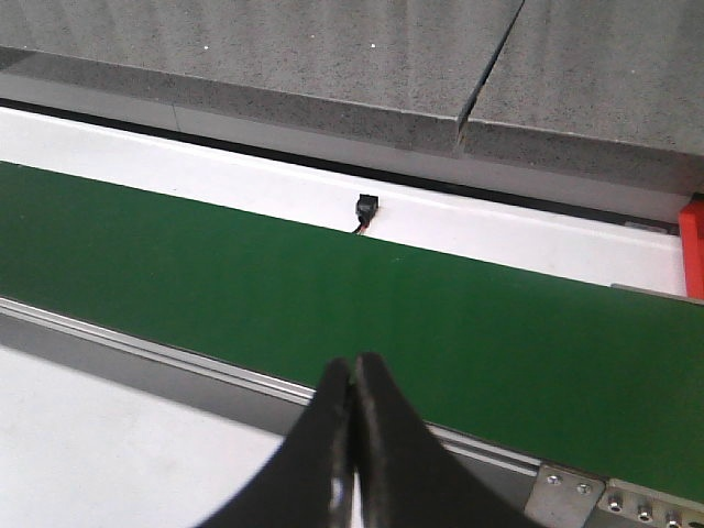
- At what distance from the camera does point x=461, y=29 appear? Roughly is fine. Say it as you would aloud.
- Seventy-one centimetres.
- I want to know how far point x=636, y=295 is from the camera. Roughly is fine. Say it as you would aloud.
- Thirty-eight centimetres.
- Estimate how far from the lens point x=666, y=347 is. Roughly is fine. Say it as you would aloud.
- Thirty-five centimetres.
- Out of point x=476, y=121 and point x=294, y=373, which is closer in?
- Point x=294, y=373.
- What's the depth to point x=589, y=370? Roughly is fine. Say it as you would aloud.
- Thirty-four centimetres.
- Along the viewing direction, how far away is point x=367, y=328? Roughly is fine. Say it as you would aloud.
- Thirty-seven centimetres.
